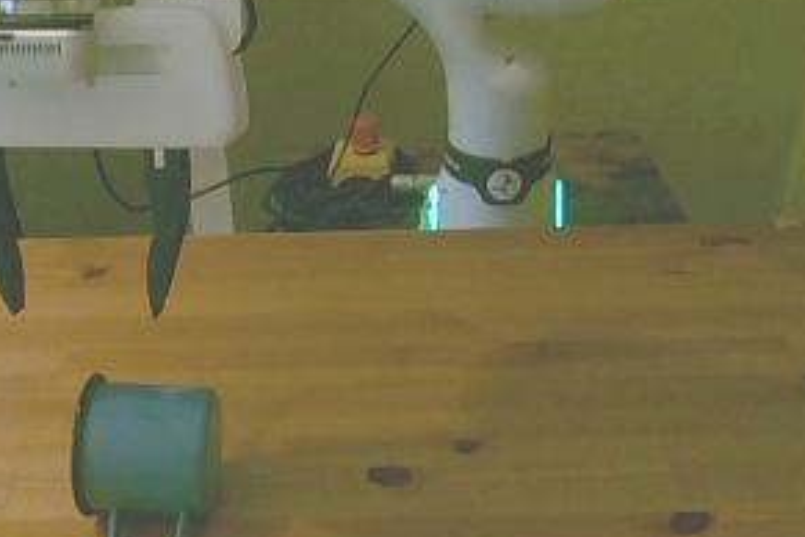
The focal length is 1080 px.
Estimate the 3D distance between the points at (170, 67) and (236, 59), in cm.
3.8
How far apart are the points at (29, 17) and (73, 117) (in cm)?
5.6
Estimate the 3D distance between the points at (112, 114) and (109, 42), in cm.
3.7
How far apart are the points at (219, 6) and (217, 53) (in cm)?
2.6
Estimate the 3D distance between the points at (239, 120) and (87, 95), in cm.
8.2
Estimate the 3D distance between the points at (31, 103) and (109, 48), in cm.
5.4
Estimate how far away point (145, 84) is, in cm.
56.7
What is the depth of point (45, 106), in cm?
58.0
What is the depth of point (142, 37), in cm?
56.2
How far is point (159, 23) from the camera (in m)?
0.555
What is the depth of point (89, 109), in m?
0.576
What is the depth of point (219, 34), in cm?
55.6
